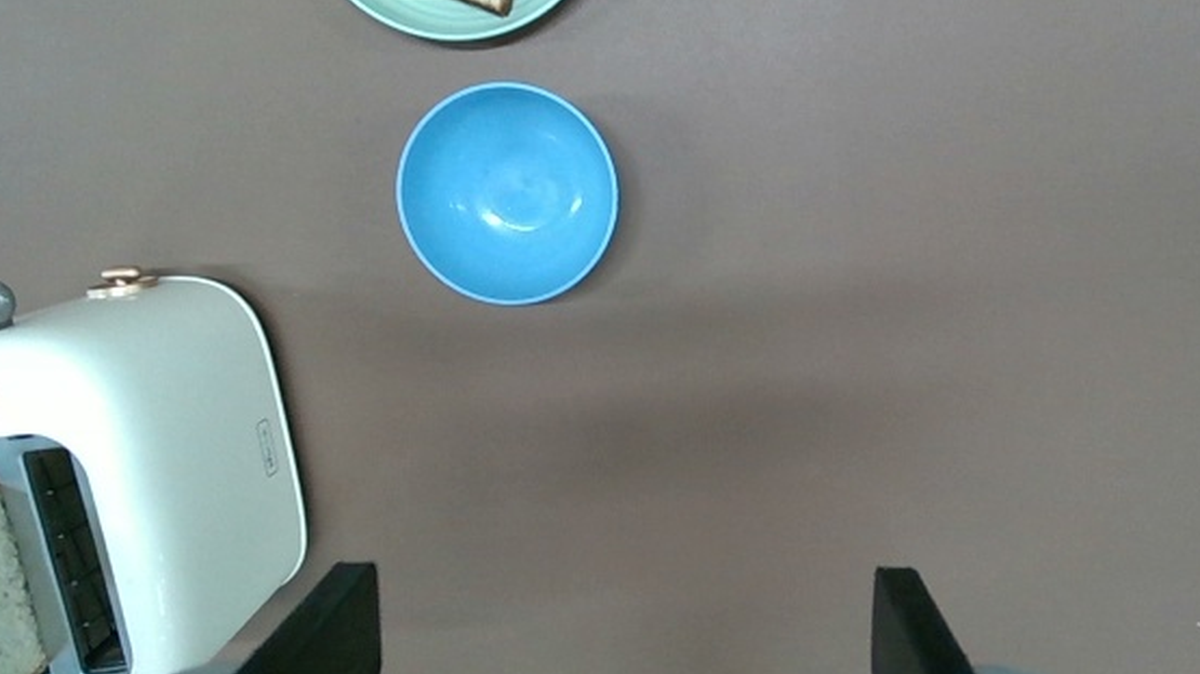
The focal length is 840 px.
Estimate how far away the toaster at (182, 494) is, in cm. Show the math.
True size: about 16.6 cm
Opposite edges: (4, 502), (298, 490)
Size in pixels = sqrt((298 - 4)^2 + (502 - 490)^2) = 294 px
Distance = focal length * true size / size in pixels = 840 * 16.6 / 294 = 47.4 cm
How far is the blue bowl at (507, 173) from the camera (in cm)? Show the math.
True size: about 13.6 cm
Opposite edges: (508, 83), (508, 303)
Size in pixels = 303 - 83 = 220 px
Distance = focal length * true size / size in pixels = 840 * 13.6 / 220 = 51.9 cm
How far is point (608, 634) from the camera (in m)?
0.617
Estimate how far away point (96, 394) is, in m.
0.422
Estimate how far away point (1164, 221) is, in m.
0.558
